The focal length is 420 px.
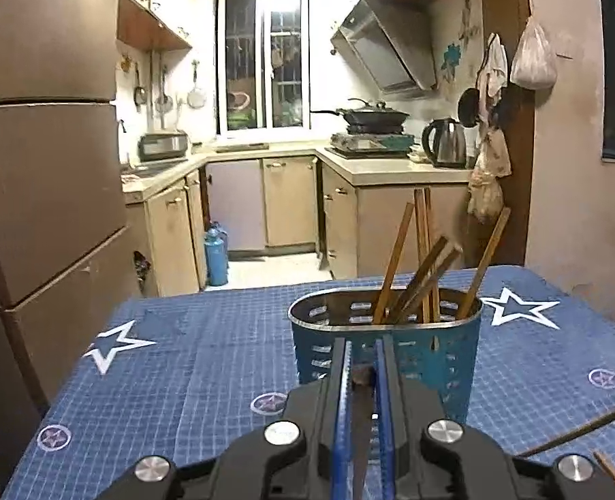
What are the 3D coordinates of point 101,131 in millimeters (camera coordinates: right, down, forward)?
(-538, -298, 953)

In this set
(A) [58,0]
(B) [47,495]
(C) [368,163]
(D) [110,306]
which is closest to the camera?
(B) [47,495]

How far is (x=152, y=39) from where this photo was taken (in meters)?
2.506

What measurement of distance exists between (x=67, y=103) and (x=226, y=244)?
208.7 cm

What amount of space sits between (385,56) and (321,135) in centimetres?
123.5

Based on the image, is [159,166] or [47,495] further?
[159,166]

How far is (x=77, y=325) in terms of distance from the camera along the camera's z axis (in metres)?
0.806

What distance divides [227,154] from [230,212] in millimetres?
412

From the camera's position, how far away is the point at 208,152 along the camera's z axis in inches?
119.71

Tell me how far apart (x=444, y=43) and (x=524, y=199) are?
1006 mm

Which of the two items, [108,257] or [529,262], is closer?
[108,257]

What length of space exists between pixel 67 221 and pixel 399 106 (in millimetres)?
2327

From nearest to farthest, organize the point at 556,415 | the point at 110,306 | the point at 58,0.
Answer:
the point at 556,415
the point at 58,0
the point at 110,306

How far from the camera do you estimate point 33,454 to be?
1.093ft

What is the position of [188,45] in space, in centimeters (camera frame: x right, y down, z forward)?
(-95.6, -155.9, 286.6)

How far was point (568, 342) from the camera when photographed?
47.2cm

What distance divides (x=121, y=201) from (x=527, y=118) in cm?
132.3

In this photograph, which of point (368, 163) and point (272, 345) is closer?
point (272, 345)

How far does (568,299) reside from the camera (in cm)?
59.2

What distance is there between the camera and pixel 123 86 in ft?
8.335

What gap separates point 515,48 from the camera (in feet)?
3.888

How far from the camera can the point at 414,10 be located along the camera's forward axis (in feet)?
6.325

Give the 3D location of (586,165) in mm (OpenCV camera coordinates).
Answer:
(1038, -327, 1299)
